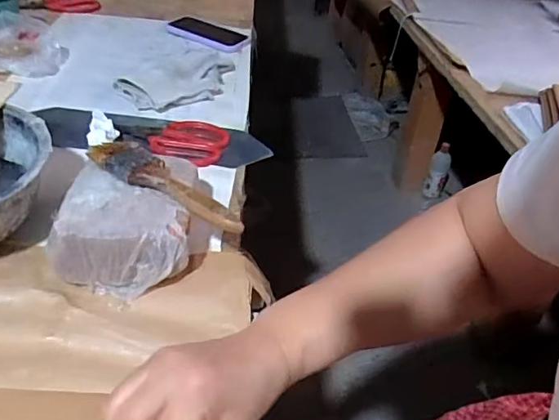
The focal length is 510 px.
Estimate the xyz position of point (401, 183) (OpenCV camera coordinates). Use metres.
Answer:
(0.444, -0.096, 1.836)

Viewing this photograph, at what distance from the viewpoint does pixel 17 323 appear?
1.361 ft

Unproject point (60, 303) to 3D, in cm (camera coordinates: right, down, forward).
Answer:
(-18.7, 8.0, 43.1)

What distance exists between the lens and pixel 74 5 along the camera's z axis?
1087mm

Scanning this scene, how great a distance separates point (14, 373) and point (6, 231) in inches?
5.57

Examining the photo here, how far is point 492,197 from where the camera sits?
0.36m

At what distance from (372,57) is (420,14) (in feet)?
1.82

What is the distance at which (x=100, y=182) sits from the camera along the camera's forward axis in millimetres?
482

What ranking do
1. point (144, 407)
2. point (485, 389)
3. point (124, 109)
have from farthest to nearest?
point (485, 389) > point (124, 109) > point (144, 407)

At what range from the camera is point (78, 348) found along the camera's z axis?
0.40m

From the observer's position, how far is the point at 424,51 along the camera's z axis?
141.1cm

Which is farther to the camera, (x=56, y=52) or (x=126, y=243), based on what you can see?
(x=56, y=52)

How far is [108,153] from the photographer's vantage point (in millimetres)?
492

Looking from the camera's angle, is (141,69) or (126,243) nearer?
(126,243)

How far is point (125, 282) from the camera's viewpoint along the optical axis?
44.7 centimetres

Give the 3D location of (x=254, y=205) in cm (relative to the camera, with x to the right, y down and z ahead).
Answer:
(-9.0, -1.6, 179.6)

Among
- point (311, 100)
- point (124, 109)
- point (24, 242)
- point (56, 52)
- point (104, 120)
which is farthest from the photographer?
point (311, 100)

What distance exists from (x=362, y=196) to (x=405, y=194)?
0.569ft

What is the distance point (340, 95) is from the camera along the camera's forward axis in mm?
2156

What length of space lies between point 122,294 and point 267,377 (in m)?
0.18

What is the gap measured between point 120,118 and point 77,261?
1.135ft

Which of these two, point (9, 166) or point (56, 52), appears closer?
point (9, 166)

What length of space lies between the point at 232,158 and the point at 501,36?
1284 mm
